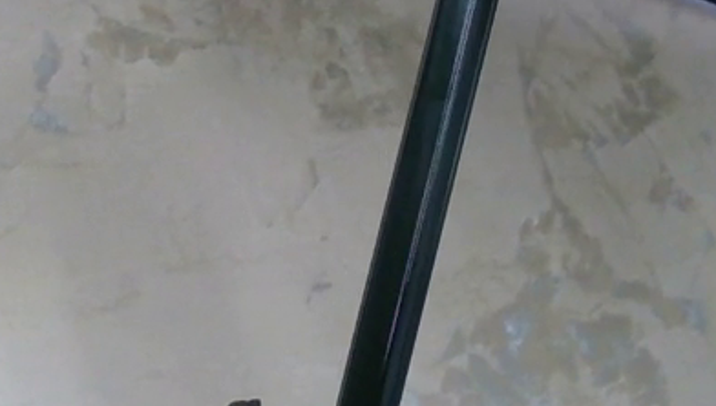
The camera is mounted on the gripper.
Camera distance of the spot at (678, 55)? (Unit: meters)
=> Approximately 0.518 m.
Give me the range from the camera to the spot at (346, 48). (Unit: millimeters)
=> Approximately 495 mm.
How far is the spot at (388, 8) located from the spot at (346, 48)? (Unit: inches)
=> Approximately 1.6 in.
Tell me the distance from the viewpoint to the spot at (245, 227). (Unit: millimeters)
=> Approximately 444 mm.
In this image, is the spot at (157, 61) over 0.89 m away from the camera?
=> No.
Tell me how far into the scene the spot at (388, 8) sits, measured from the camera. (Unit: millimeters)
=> Approximately 509 mm.
